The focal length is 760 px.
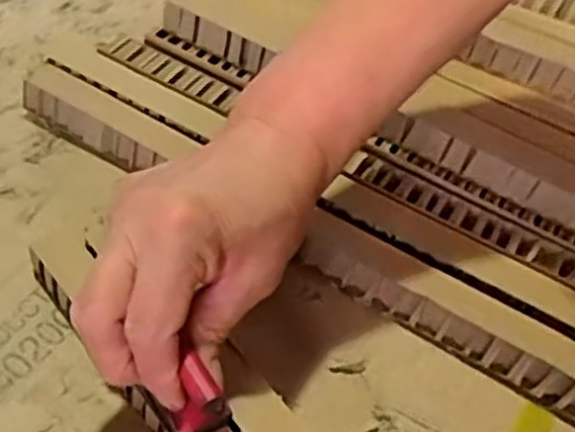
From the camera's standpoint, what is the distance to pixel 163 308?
0.983 feet

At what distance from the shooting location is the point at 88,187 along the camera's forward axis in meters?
0.46

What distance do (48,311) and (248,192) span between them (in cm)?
14.9

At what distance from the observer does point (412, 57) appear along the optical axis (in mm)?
356

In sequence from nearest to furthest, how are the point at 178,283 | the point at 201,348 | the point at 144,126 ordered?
the point at 178,283 < the point at 201,348 < the point at 144,126

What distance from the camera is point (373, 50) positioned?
35.0 centimetres

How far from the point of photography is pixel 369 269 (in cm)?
43.7

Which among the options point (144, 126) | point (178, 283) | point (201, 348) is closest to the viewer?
point (178, 283)

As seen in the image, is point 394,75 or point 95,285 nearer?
point 95,285

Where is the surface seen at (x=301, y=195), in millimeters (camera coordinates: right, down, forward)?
(5, -9, 337)

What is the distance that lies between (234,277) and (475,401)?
16.7 centimetres

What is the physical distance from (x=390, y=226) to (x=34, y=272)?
20.5 centimetres

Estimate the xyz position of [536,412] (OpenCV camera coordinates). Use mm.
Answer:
(128, 103, 428)

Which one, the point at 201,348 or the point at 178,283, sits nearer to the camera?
the point at 178,283

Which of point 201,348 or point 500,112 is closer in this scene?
point 201,348

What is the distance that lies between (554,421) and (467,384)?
4.6cm

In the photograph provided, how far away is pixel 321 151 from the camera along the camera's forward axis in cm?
34.2

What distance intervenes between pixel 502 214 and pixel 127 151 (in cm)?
22.8

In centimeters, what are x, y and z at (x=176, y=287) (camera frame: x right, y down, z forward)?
(-4.4, 2.8, 30.1)

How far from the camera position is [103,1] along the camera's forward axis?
0.60m

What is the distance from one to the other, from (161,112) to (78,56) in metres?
0.09

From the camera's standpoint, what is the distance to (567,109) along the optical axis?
0.53 m

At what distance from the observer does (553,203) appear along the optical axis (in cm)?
48.0
